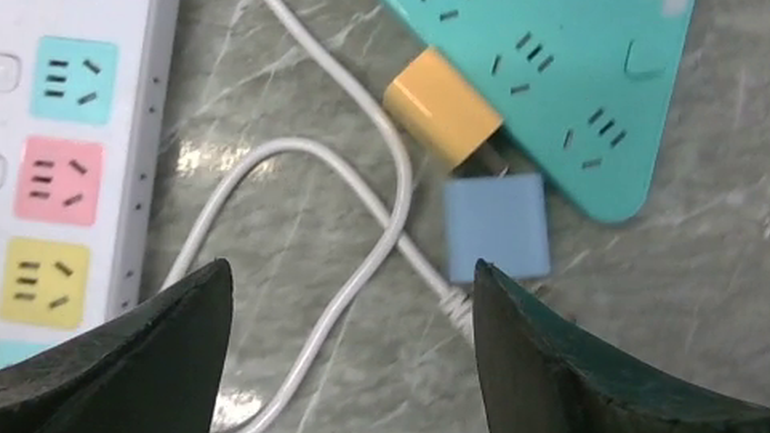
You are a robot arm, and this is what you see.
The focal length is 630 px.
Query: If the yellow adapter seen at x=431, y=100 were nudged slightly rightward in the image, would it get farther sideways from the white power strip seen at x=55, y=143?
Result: yes
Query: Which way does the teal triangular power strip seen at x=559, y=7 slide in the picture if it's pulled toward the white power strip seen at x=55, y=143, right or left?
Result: left
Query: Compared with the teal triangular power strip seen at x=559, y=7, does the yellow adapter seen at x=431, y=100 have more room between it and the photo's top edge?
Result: yes
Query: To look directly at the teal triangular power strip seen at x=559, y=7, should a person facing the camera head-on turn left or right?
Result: left
